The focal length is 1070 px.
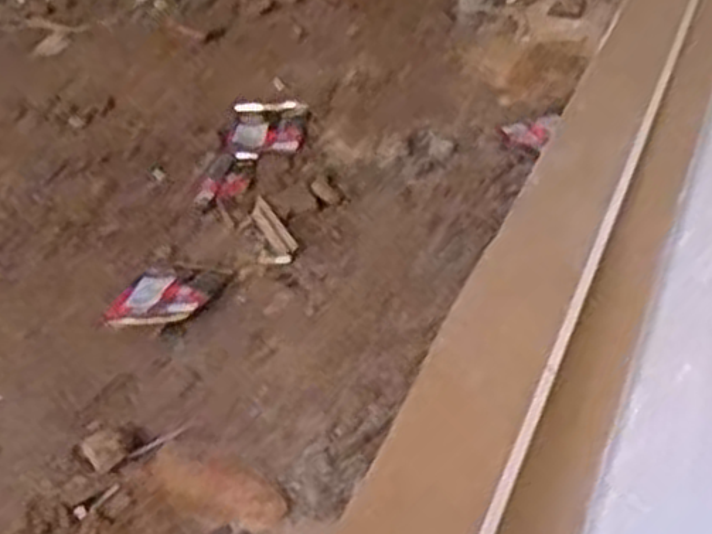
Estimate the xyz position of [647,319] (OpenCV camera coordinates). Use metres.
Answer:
(0.236, 0.043, 0.872)

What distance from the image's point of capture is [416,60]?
1328 mm

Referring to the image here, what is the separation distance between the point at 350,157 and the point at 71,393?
16.92 inches

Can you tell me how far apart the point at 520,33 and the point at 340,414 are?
0.698 m

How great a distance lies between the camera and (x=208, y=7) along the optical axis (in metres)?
1.496

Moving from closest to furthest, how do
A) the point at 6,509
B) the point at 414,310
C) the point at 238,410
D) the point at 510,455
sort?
the point at 510,455 < the point at 6,509 < the point at 238,410 < the point at 414,310

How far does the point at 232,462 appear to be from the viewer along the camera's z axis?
0.822 m

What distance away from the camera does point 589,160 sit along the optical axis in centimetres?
101.2

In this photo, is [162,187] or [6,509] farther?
[162,187]

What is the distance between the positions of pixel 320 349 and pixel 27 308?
276 mm

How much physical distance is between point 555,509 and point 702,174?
1.509 feet

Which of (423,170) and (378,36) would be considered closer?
(423,170)

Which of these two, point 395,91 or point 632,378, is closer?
point 632,378

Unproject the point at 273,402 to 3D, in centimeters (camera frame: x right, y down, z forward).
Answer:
(-6.8, 11.2, 87.0)

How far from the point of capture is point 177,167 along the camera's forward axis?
1.158 m

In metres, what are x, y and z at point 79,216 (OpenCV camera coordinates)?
(-0.285, -0.052, 1.096)

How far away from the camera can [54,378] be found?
0.899 m

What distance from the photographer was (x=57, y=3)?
4.926 ft

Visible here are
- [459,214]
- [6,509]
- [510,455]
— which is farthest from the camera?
[459,214]

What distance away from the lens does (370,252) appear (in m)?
1.036

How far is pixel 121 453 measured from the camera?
0.832 metres

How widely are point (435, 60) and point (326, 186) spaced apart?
0.286 meters

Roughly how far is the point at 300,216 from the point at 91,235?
0.212 metres
